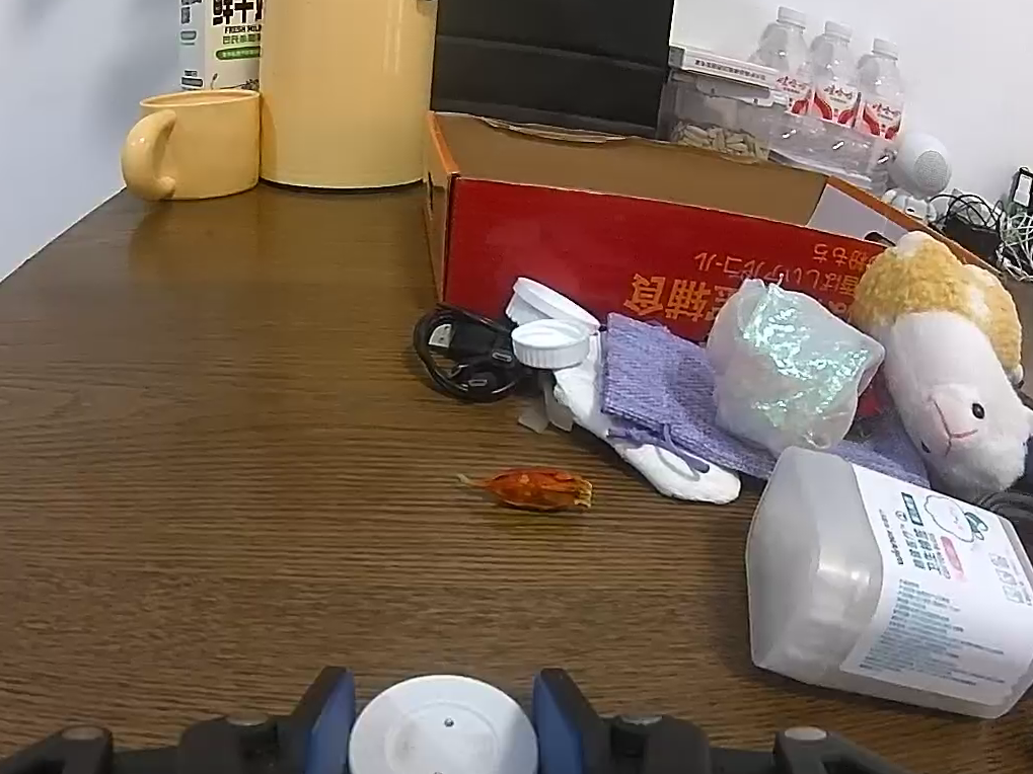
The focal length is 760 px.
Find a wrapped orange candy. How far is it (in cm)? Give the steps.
Location: (538, 488)
Edge pixels: (469, 485), (592, 493)
Apparent size = sqrt((592 - 469)^2 + (493 - 485)^2) = 123 px
Physical size ≈ 3.9 cm
Distance from the camera = focal length * physical size / apparent size = 760 * 3.9 / 123 = 24.1 cm
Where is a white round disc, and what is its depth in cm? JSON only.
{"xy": [444, 759], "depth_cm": 14.2}
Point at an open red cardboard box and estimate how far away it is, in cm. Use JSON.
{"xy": [640, 235], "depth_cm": 32.4}
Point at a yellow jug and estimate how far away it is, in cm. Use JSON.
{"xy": [351, 17], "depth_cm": 47.0}
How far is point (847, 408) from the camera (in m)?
0.228
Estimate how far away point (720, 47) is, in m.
0.691
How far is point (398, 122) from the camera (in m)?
0.532
